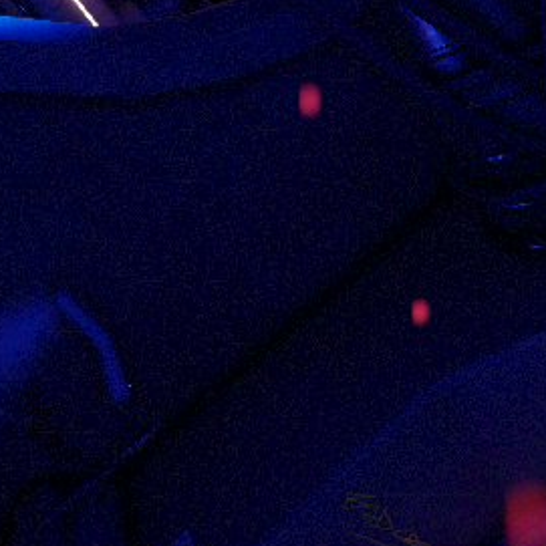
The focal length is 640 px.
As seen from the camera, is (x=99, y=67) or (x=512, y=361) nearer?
(x=512, y=361)

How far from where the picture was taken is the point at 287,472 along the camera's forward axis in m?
7.48

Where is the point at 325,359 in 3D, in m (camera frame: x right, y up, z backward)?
(0.74, -1.11, -8.54)

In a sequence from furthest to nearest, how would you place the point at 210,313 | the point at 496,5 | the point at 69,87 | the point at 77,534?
1. the point at 210,313
2. the point at 77,534
3. the point at 69,87
4. the point at 496,5

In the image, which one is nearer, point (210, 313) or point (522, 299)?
point (522, 299)

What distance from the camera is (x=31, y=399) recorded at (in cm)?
884

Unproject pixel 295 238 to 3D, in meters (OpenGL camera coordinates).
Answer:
(0.37, 0.51, -9.24)

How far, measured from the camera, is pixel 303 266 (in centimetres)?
943

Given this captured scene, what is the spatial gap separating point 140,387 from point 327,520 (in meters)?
3.35

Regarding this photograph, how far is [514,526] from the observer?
8047mm

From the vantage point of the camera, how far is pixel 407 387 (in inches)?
285

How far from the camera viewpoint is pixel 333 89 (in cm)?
869

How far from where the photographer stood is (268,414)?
8448 mm

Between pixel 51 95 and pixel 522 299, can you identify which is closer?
pixel 522 299

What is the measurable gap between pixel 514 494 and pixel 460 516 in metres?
0.82

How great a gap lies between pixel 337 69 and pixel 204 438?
524 cm

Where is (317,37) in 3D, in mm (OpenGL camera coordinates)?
(597, 3039, -8069)

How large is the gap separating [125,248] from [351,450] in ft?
12.4

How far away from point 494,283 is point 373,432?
230 cm

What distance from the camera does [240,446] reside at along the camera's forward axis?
833cm

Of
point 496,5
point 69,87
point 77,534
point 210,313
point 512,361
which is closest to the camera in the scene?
point 496,5

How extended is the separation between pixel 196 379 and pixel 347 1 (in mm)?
5557

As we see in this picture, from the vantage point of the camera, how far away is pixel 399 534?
757 centimetres
